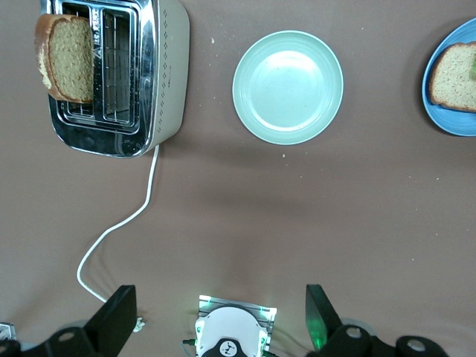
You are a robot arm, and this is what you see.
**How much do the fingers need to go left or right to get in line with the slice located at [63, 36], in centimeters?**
left: 20.4

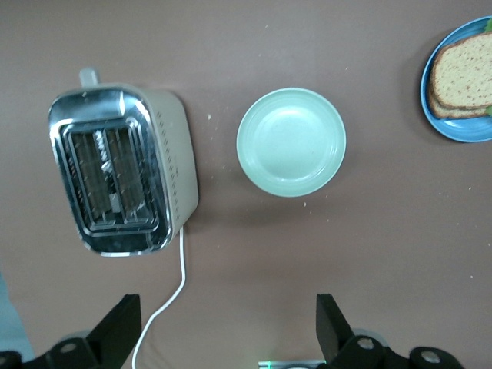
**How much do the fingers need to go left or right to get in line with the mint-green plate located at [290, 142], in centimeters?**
right: 9.0

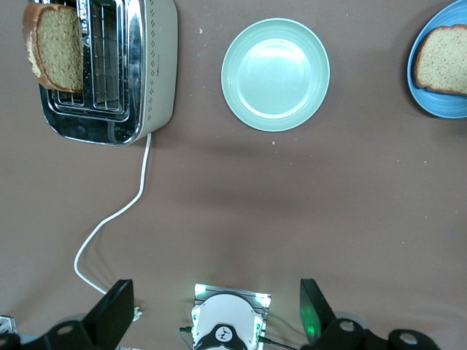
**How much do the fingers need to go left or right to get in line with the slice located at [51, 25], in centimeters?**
left: 21.7

